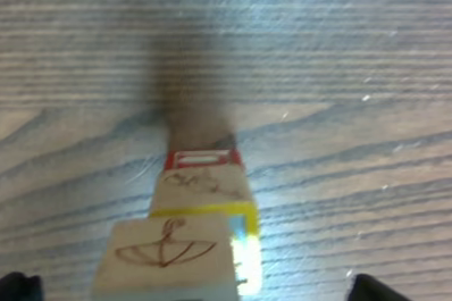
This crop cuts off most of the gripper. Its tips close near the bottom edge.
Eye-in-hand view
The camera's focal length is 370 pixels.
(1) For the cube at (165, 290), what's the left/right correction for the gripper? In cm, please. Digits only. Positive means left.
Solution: 0.2
